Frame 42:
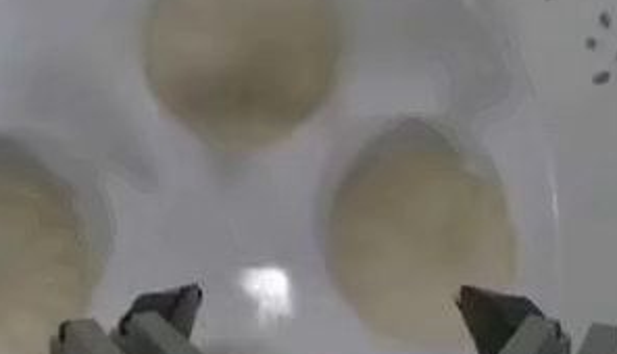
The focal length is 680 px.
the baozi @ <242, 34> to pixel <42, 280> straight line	12.5 cm.
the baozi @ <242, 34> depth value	27.9 cm.
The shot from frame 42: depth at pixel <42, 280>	26.6 cm.
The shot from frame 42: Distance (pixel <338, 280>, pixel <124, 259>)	9.1 cm.
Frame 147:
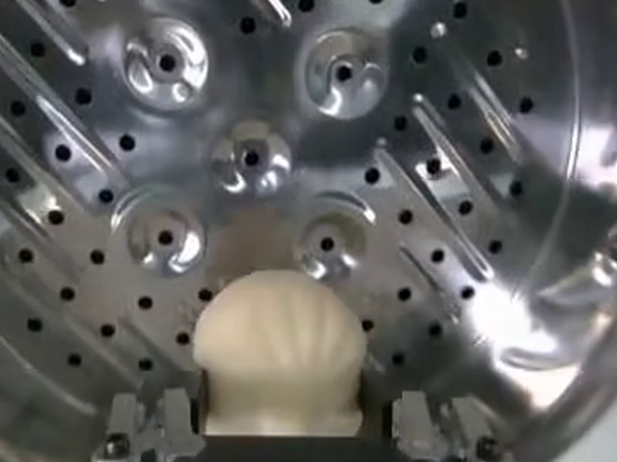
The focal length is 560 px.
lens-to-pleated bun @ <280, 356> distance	22.3 cm.
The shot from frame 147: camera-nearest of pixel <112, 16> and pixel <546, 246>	Pixel <112, 16>.
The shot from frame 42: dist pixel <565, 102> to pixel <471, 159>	6.5 cm.
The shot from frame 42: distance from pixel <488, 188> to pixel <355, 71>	8.1 cm.
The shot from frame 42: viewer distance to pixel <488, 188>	31.1 cm.
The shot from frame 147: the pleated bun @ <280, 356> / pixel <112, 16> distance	15.2 cm.
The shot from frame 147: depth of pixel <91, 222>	24.0 cm.
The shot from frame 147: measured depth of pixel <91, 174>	23.6 cm.
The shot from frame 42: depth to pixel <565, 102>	33.3 cm.
